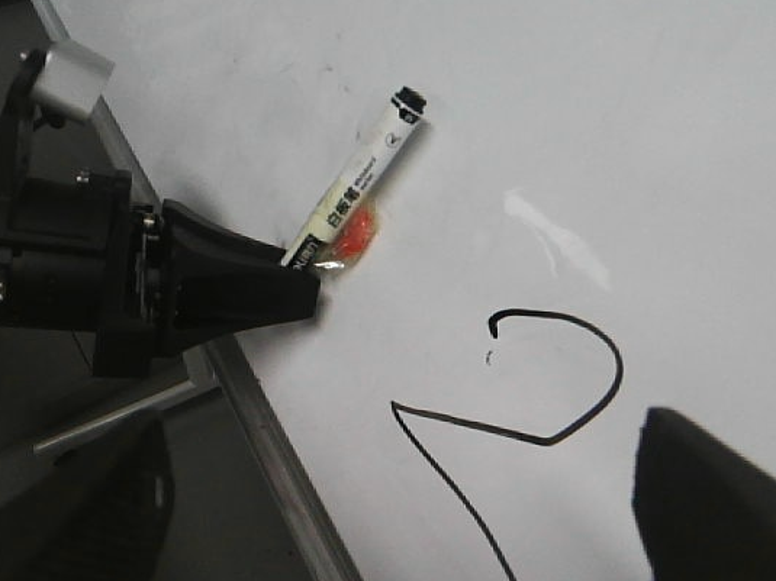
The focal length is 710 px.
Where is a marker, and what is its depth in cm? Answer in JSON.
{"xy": [380, 145], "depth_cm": 32.6}
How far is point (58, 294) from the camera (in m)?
0.279
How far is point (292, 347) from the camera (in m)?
0.360
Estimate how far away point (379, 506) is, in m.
0.302
